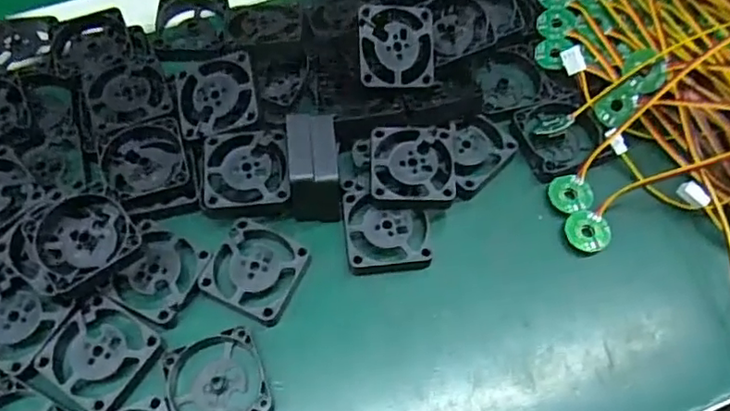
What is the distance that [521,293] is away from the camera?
0.960 ft

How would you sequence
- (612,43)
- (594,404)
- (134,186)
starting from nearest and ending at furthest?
(594,404)
(134,186)
(612,43)

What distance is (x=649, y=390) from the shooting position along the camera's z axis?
268 mm

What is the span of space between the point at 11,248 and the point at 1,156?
2.02 inches

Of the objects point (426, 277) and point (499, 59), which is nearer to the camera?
point (426, 277)

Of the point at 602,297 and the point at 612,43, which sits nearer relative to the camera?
the point at 602,297

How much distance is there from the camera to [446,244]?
30.6 centimetres

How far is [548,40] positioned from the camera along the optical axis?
1.116 feet

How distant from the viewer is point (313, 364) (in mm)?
283

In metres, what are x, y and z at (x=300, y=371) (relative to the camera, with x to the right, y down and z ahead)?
(-0.030, 0.076, 0.280)

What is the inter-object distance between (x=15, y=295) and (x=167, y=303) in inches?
2.70

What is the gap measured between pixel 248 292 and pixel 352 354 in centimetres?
5.7

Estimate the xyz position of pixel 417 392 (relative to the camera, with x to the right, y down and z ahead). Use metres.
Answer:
(0.024, 0.086, 0.280)

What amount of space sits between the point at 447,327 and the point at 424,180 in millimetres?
71

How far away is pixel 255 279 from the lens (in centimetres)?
27.8

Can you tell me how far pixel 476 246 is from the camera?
30.4 centimetres

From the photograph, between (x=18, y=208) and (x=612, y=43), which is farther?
(x=612, y=43)

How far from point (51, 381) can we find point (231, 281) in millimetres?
85

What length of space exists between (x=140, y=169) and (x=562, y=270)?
0.695 ft

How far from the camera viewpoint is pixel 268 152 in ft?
0.972

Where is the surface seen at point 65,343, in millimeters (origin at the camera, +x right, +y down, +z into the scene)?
(-130, 60, 263)

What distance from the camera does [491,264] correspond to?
0.300 m

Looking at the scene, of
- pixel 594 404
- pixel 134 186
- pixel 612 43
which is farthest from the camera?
pixel 612 43
